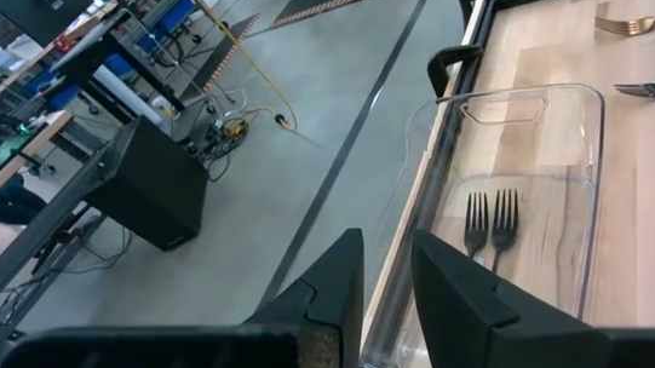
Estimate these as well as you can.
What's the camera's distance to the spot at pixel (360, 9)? About 314.2 cm.
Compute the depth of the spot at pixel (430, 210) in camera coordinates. About 42.8 cm.
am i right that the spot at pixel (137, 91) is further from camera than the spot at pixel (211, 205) Yes.
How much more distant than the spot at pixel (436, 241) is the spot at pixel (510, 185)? About 30.5 cm.
